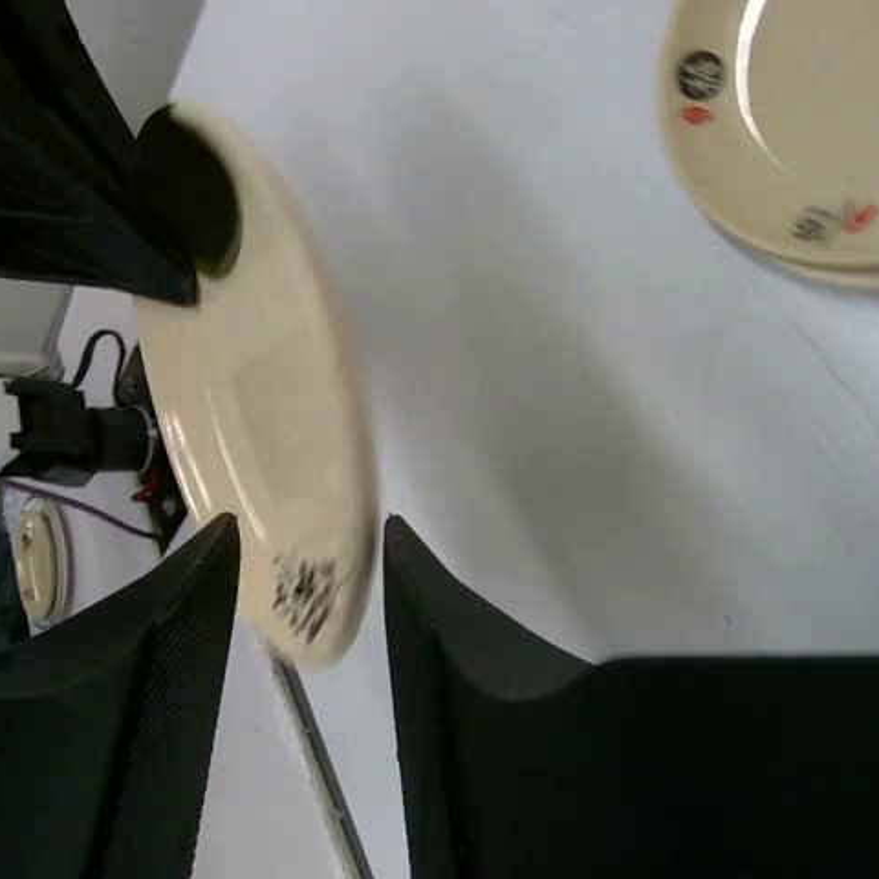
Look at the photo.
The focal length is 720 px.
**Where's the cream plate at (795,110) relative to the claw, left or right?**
right

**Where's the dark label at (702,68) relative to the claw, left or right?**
right

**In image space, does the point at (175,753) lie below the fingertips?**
yes

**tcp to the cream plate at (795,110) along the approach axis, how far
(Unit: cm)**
18.1

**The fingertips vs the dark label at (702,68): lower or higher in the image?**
lower

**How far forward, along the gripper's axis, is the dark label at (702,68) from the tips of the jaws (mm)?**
205

